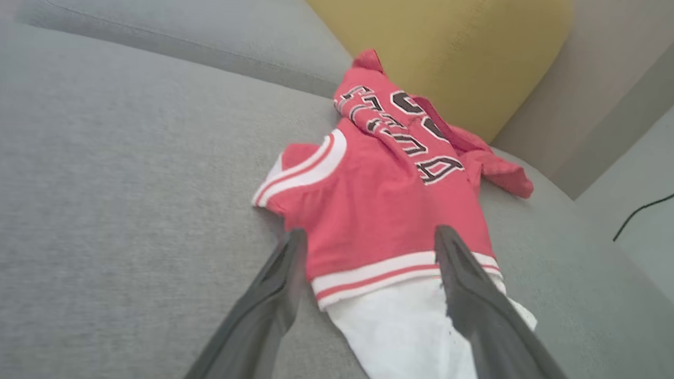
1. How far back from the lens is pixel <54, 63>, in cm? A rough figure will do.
It's roughly 25 centimeters from the lens.
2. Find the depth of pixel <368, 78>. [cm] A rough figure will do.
Maybe 39 centimeters.
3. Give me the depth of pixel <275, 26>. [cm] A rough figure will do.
Maybe 61 centimeters.
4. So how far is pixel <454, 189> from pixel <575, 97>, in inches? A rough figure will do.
Around 24 inches.
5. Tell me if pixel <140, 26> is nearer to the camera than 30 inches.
Yes.
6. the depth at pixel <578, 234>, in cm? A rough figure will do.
About 42 centimeters from the camera.
